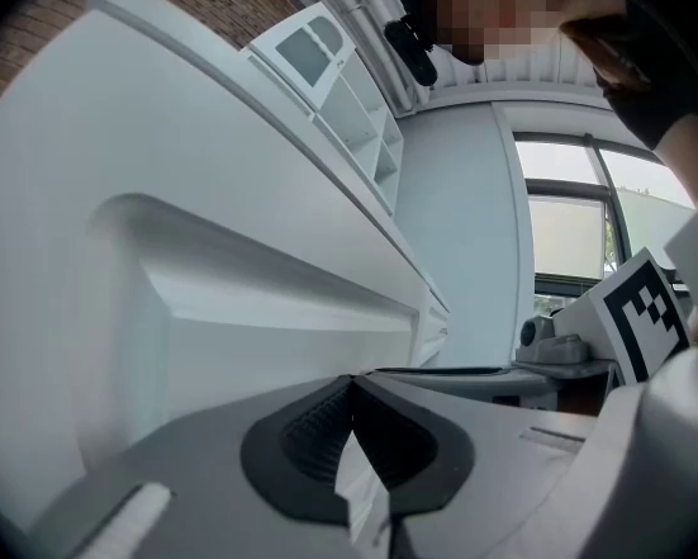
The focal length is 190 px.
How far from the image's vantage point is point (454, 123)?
1382mm

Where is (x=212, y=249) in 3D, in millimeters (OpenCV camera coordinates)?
(-60, -14, 74)

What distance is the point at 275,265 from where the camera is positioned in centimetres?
9.8

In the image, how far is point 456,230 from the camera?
3.828 feet

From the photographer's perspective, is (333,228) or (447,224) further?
(447,224)

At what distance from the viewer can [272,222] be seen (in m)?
0.087

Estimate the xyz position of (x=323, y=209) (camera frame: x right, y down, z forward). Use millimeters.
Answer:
(-15, -40, 107)

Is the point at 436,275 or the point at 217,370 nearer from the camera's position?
the point at 217,370

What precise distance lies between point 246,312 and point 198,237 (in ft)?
0.135

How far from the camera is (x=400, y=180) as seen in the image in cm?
147.8

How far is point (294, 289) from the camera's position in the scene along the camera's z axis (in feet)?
0.351

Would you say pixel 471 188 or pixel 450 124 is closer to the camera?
pixel 471 188

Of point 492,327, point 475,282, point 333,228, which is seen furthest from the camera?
point 475,282

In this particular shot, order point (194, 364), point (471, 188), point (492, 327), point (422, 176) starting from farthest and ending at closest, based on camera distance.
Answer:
point (422, 176) → point (471, 188) → point (492, 327) → point (194, 364)

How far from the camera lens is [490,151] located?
1.160 m

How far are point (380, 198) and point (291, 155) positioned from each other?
0.960 m

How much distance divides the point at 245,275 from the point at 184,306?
0.032 meters

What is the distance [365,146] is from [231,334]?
1.130 m

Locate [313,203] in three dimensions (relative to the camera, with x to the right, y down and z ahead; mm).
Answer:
(-20, -43, 103)

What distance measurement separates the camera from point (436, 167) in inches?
53.16

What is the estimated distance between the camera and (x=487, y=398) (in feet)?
0.219

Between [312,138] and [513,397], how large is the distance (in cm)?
16.5

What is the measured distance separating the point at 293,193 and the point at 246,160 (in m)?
0.029
